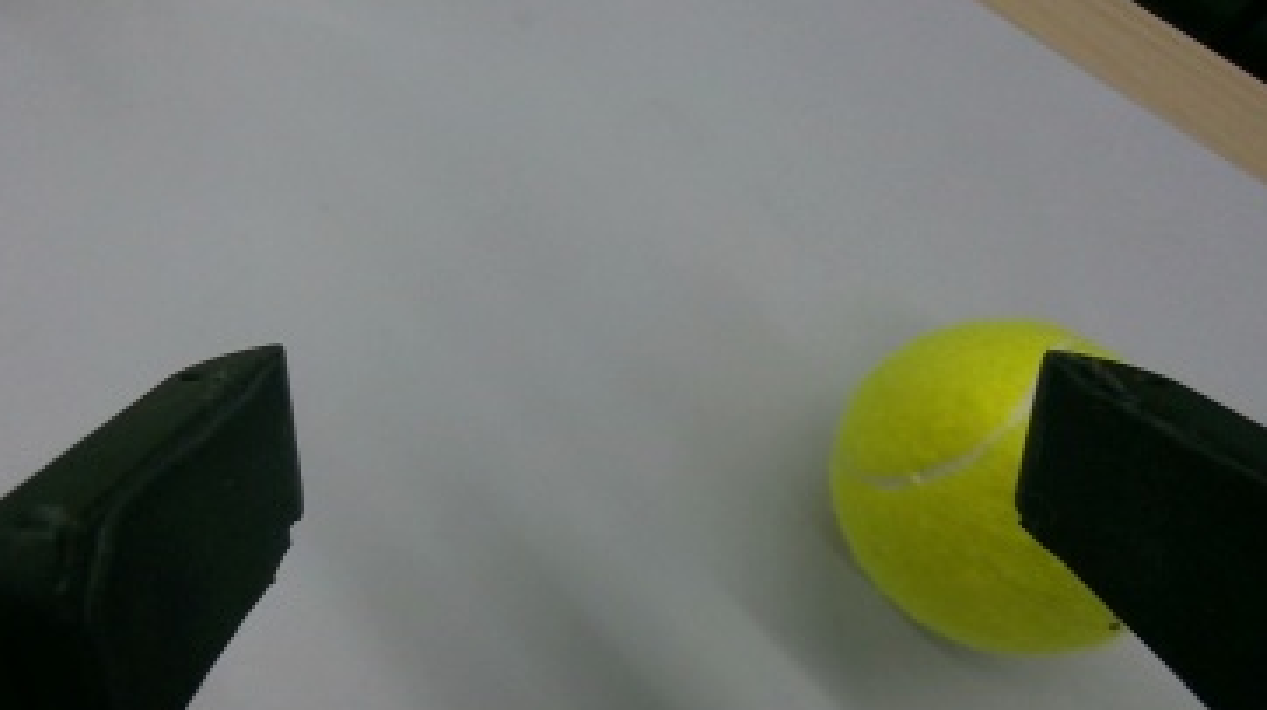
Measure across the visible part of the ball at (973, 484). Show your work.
True span ~ 6.3 cm
Opposite edges: (970, 324), (978, 649)
Span in pixels = sqrt((978 - 970)**2 + (649 - 324)**2) = 325 px
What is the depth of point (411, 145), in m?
0.22
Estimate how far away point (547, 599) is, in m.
0.17
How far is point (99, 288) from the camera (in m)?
0.19
